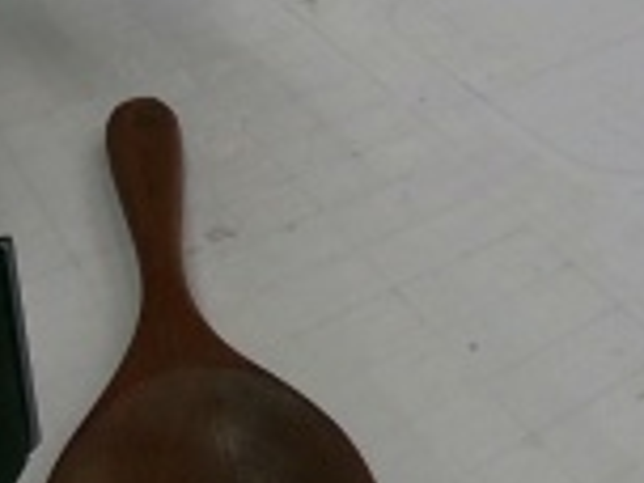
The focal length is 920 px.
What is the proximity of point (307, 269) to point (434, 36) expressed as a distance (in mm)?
135

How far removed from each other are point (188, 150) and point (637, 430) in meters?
0.165

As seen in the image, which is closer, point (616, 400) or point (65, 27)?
point (616, 400)

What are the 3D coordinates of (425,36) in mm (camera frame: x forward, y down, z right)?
(351, -79, 40)

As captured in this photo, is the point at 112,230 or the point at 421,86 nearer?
the point at 112,230

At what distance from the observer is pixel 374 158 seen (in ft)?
0.966

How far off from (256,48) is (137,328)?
6.10 inches

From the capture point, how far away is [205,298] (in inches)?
9.87

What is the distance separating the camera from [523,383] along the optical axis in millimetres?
225

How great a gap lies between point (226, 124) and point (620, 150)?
0.130m

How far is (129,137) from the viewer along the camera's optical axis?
0.935 ft

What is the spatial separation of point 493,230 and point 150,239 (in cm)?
9.8

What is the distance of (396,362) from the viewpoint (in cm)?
23.2

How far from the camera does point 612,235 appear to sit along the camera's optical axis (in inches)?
10.40

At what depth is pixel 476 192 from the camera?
0.281 meters

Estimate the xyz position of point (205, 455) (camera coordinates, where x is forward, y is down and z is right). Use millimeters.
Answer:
(194, 45, -24)

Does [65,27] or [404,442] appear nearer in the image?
[404,442]

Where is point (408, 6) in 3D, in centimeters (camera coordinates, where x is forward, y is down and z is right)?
(36.8, -9.5, 3.5)

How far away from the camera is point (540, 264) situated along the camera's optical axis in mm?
255

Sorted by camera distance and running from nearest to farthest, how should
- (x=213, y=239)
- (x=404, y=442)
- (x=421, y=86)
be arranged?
(x=404, y=442) < (x=213, y=239) < (x=421, y=86)

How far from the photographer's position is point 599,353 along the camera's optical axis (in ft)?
0.758

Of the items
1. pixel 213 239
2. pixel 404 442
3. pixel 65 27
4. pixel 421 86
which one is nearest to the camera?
pixel 404 442

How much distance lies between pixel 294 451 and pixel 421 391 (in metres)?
0.044
